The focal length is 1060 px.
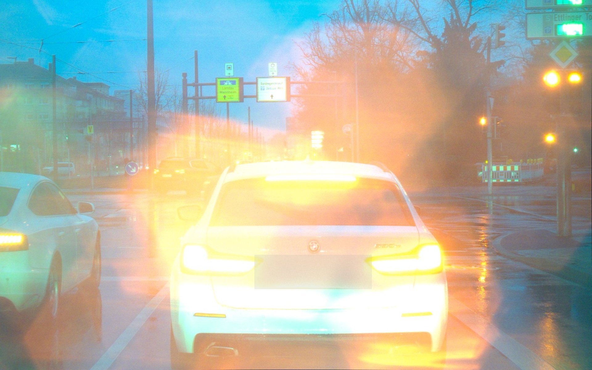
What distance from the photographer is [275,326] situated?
20.2 ft

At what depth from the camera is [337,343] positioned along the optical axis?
6.16 meters

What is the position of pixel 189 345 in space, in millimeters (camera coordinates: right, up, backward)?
(-619, -963, -6242)

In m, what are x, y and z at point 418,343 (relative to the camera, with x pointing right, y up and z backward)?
(0.73, -0.95, -6.18)

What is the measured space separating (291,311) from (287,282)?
175 mm

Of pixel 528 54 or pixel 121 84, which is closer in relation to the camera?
pixel 528 54

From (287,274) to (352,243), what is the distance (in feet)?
1.40

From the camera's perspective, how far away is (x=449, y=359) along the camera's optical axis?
6243 millimetres

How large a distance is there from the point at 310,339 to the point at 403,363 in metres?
0.58

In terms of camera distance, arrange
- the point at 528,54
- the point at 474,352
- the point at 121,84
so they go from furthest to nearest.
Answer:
the point at 121,84
the point at 528,54
the point at 474,352

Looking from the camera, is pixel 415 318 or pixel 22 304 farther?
pixel 22 304

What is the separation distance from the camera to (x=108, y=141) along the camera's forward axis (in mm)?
48008

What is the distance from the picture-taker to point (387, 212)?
20.6ft

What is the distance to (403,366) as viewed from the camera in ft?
20.2

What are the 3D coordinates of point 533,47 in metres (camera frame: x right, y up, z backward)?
(4.50, 2.50, -19.86)

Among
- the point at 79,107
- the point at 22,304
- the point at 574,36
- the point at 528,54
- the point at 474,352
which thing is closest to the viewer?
the point at 474,352

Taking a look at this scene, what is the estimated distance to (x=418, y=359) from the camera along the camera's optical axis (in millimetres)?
6201

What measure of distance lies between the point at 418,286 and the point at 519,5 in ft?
47.7

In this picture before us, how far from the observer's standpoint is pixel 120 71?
4797cm

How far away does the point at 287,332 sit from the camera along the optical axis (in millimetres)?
6158

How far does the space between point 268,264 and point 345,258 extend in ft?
1.48

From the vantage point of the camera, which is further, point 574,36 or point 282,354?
point 574,36

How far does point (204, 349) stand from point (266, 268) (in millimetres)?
592
